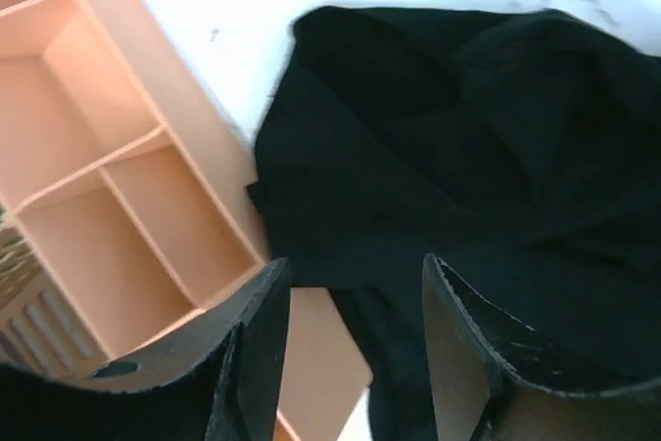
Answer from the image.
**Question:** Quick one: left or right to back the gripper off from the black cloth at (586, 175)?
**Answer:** left

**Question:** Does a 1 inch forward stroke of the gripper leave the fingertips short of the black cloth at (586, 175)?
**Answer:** yep

